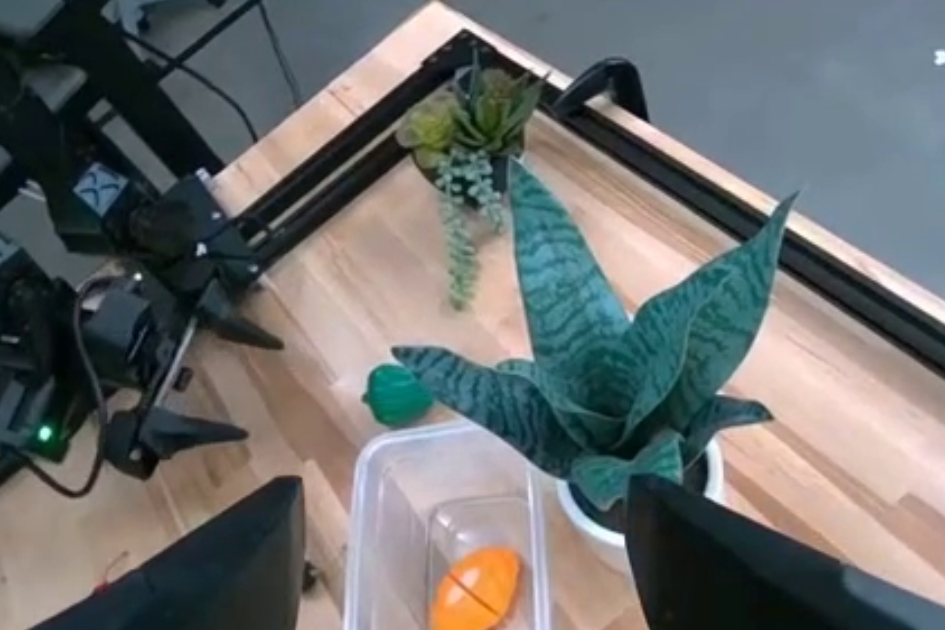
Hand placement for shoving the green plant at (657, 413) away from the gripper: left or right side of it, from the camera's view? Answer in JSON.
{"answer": "left"}

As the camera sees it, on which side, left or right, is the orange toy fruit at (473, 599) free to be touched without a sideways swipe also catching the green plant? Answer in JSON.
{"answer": "left"}

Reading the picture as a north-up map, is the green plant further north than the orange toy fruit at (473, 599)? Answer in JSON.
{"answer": "yes"}

